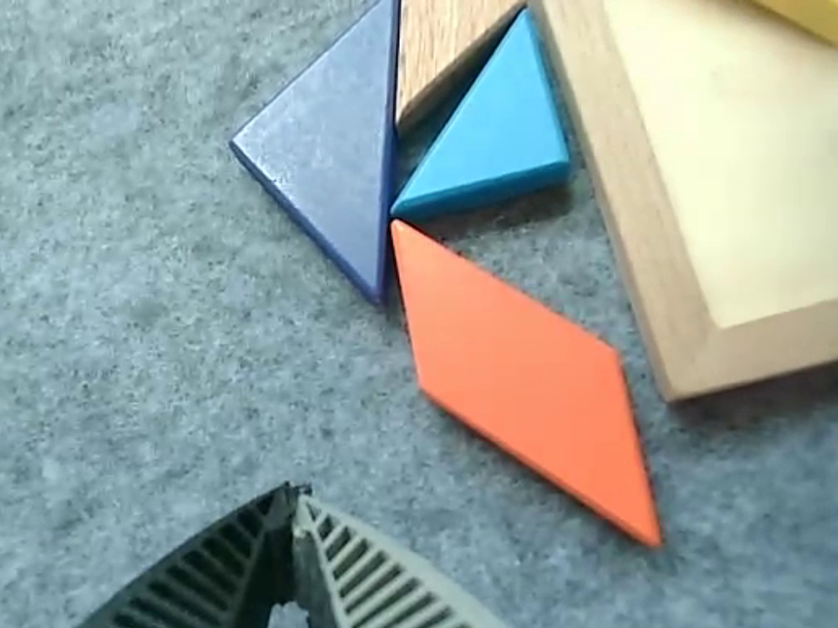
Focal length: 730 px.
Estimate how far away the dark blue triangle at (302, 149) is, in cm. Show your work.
Physical size ~ 3.4 cm
Edges: (231, 148), (395, 152)
Apparent size = sqrt((395 - 231)**2 + (152 - 148)**2) = 164 px
Depth = focal length * physical size / apparent size = 730 * 3.4 / 164 = 15.1 cm
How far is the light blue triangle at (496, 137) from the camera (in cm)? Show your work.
Physical size ~ 2.5 cm
Edges: (455, 110), (564, 183)
Apparent size = sqrt((564 - 455)**2 + (183 - 110)**2) = 131 px
Depth = focal length * physical size / apparent size = 730 * 2.5 / 131 = 13.9 cm
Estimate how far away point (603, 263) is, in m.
0.14
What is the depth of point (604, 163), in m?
0.14
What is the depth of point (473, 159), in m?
0.14
